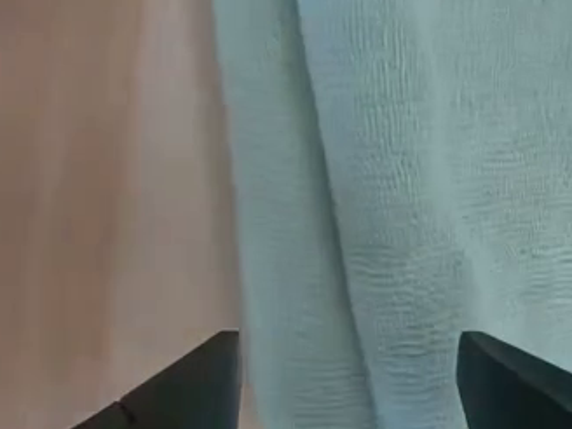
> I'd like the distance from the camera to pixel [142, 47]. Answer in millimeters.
126 millimeters
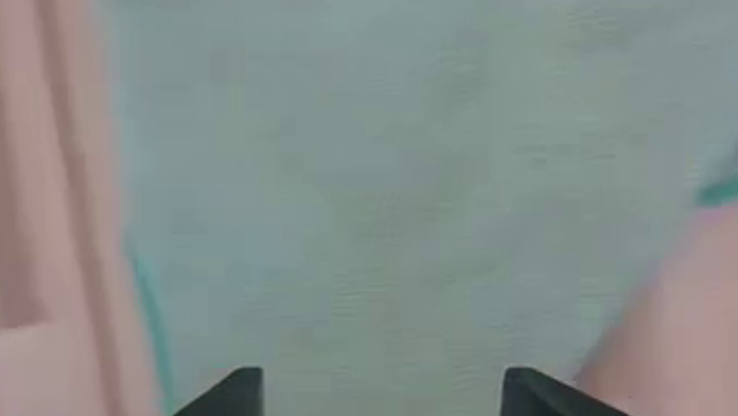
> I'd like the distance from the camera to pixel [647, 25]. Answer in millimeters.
218 millimeters
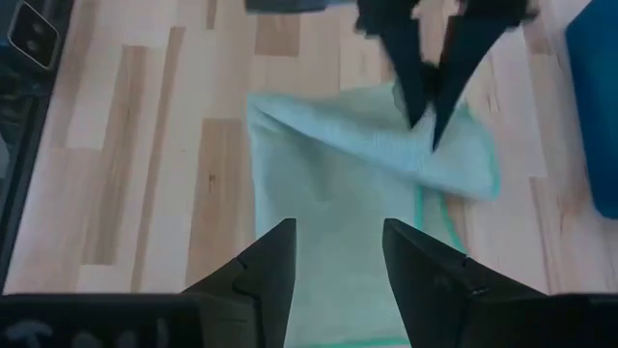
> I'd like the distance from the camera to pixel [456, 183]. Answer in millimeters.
293 millimeters
